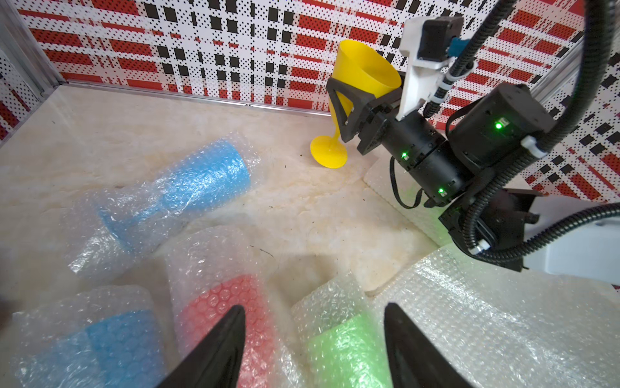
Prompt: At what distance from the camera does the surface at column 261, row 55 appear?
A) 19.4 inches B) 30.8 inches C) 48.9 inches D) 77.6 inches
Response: A) 19.4 inches

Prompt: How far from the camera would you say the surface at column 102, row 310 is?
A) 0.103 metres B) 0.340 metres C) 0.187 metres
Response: C) 0.187 metres

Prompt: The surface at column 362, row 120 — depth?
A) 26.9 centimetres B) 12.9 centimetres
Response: A) 26.9 centimetres

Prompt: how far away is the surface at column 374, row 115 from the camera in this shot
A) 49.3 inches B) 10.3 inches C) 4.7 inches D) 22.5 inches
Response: B) 10.3 inches

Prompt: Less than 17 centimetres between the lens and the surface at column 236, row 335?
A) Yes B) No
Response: A) Yes

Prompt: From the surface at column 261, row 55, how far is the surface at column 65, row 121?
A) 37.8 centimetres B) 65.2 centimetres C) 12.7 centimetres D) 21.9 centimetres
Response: A) 37.8 centimetres

